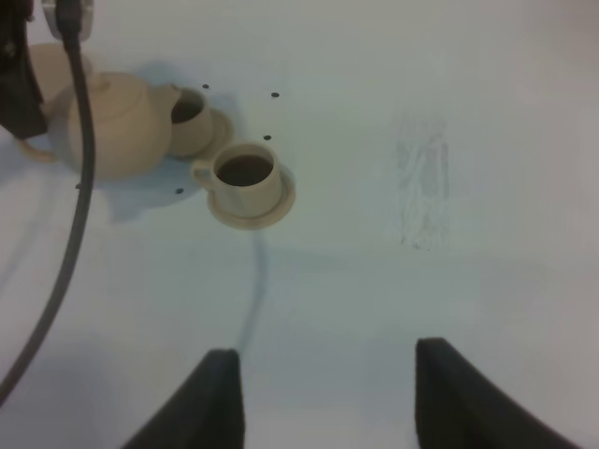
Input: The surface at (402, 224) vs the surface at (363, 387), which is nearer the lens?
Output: The surface at (363, 387).
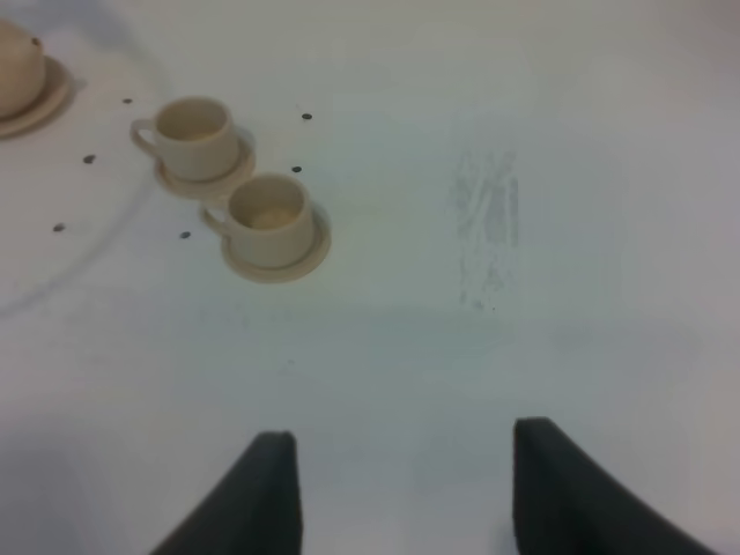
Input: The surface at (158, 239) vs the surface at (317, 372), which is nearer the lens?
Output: The surface at (317, 372).
